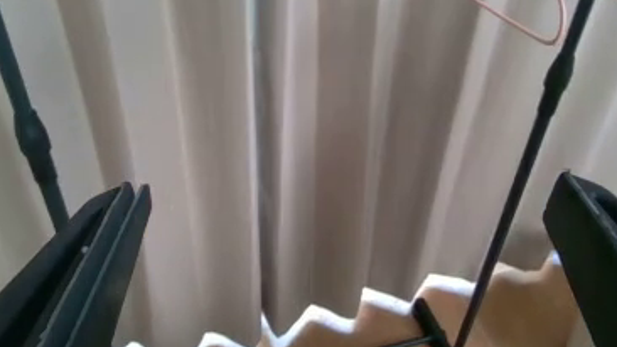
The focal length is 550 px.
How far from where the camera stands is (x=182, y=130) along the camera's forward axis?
971 mm

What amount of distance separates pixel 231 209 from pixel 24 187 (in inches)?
14.07

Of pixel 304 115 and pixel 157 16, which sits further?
pixel 304 115

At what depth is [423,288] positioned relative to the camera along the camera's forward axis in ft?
4.990

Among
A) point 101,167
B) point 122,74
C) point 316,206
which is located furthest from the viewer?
point 316,206

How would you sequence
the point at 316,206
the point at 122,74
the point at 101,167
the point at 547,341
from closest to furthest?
the point at 122,74 → the point at 101,167 → the point at 316,206 → the point at 547,341

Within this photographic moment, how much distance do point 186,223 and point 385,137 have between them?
44.1 centimetres

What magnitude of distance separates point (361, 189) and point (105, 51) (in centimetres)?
54.8

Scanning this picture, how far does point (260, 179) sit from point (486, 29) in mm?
474

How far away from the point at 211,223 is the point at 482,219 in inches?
26.89

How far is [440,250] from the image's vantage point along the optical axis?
4.656ft

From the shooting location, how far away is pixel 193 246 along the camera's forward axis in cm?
113.9

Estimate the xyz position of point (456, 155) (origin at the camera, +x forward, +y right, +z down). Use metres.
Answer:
(1.167, 0.309, -0.036)

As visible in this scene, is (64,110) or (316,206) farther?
(316,206)

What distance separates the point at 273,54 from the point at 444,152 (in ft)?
1.463

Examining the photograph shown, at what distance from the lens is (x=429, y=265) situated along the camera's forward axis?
1406 millimetres

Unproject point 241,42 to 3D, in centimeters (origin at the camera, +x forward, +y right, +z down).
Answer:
(84.1, -9.9, -19.3)

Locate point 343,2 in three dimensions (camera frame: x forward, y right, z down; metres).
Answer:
(0.898, 0.055, -0.269)

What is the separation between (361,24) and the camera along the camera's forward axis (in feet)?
2.974

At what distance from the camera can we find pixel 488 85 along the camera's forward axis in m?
1.123

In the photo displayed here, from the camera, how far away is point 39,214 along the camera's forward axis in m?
0.960

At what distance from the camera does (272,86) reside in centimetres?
90.3

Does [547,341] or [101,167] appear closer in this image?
[101,167]
